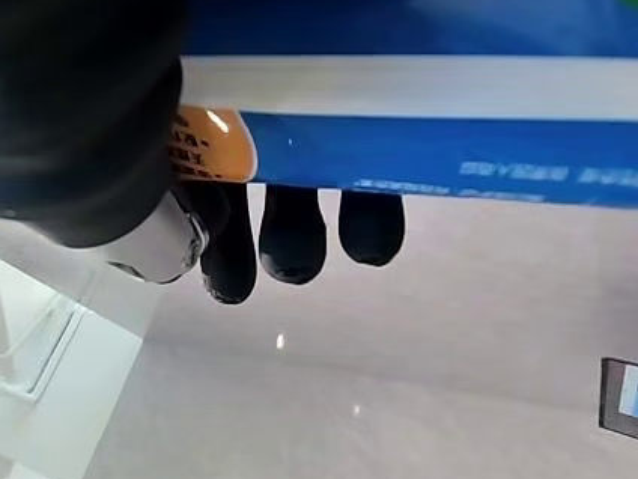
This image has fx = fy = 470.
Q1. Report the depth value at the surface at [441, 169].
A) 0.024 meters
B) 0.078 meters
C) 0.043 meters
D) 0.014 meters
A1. B

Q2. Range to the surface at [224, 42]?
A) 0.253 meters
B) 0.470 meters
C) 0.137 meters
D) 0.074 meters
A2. D

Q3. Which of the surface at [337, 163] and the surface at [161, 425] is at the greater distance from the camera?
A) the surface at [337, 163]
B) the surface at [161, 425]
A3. B

